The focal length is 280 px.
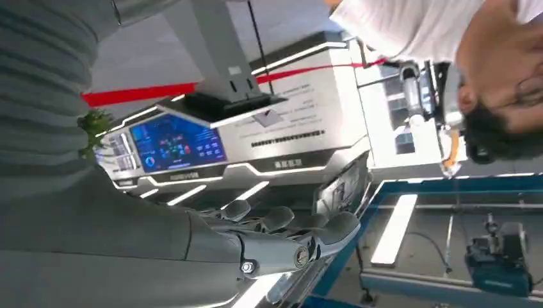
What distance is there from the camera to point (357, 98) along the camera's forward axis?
5.513 meters

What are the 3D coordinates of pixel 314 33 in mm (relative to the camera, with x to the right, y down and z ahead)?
(733, -2095, 4749)

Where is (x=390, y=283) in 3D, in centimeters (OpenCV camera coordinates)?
(90.4, 98.0, 210.4)

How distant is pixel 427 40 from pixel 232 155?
605.6 cm

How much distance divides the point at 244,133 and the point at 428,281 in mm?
4768

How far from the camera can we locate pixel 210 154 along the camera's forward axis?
6.536 meters

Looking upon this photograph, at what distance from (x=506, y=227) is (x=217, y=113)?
69.44 inches

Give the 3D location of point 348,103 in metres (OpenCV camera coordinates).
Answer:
(1.450, -0.984, 5.245)

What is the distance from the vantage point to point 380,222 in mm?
3200

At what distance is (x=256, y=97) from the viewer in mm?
1155

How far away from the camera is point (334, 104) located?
511.2 cm

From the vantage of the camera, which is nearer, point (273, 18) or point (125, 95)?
point (125, 95)

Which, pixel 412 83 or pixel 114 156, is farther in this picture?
pixel 114 156

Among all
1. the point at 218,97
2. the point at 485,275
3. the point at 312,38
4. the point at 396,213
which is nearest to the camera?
the point at 218,97

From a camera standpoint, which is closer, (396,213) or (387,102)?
(396,213)

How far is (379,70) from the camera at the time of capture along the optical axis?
17.616 feet

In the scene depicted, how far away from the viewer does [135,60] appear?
3.313 metres

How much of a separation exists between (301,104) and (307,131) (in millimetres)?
527

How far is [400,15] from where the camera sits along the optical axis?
1.781ft

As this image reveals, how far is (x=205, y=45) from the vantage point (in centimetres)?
102.1

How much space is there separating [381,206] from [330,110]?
2306 mm

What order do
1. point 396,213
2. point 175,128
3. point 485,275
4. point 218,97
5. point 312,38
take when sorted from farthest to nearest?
point 175,128, point 312,38, point 396,213, point 485,275, point 218,97

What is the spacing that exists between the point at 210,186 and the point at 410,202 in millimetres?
4527
